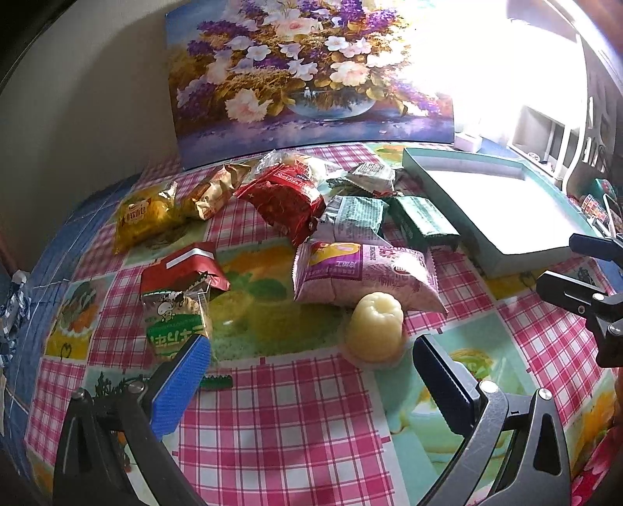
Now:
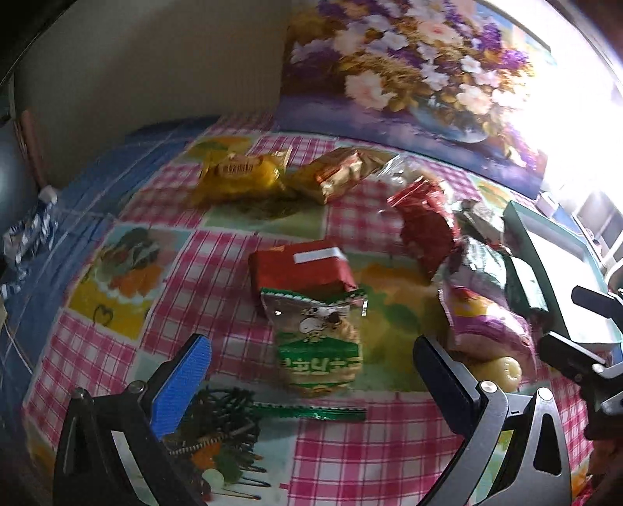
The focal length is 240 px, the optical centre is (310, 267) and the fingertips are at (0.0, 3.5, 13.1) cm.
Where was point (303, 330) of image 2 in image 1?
[160, 313]
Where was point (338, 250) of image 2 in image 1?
[199, 249]
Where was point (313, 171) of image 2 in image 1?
[191, 195]
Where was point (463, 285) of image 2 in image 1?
[322, 240]
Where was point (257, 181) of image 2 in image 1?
[151, 219]
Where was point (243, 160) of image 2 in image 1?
[139, 205]
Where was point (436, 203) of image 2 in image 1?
[284, 179]
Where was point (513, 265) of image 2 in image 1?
[399, 205]
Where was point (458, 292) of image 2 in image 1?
[312, 248]
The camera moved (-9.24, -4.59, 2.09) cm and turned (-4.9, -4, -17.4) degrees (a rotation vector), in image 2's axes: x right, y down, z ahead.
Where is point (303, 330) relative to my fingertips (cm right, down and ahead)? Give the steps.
Match in image 1: (160, 313)
Lens distortion: too large to triangulate
Depth by eye ~ 12.7 cm
Right of the camera = (x - centre x) * depth / focal length = (303 - 310) * 12.7 / 240 = -0.4 cm
Down from the camera = (y - centre y) * depth / focal length = (330 - 267) * 12.7 / 240 = 3.3 cm
Offset = (right, down, depth) - fingertips = (-0.4, 3.3, 12.7) - (0.0, 3.5, 13.1) = (-0.4, -0.2, -0.4) cm
Between the fingers? yes
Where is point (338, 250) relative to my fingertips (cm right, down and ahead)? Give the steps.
Match in image 1: (199, 249)
Lens distortion: too large to triangulate
Depth by eye ~ 17.4 cm
Right of the camera = (x - centre x) * depth / focal length = (338 - 310) * 17.4 / 240 = 2.0 cm
Down from the camera = (y - centre y) * depth / focal length = (250 - 267) * 17.4 / 240 = -1.2 cm
Offset = (right, down, depth) - fingertips = (2.0, -1.2, 17.4) - (0.0, 3.5, 13.1) = (2.0, -4.7, 4.3) cm
Between the fingers? no
